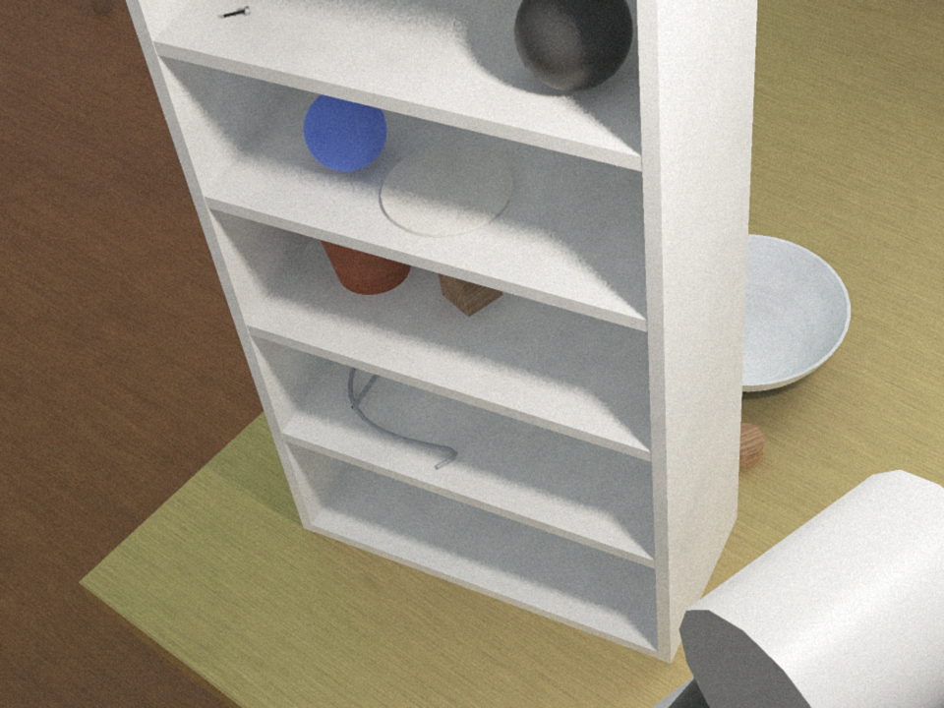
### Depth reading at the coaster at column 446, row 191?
About 3.3 feet

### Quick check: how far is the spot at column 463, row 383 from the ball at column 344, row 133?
About 0.7 feet

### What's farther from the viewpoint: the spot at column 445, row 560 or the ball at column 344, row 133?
The spot at column 445, row 560

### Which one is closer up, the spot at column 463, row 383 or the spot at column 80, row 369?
The spot at column 463, row 383

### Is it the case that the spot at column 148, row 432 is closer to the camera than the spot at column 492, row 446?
No

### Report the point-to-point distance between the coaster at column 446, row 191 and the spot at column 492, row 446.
About 0.9 feet

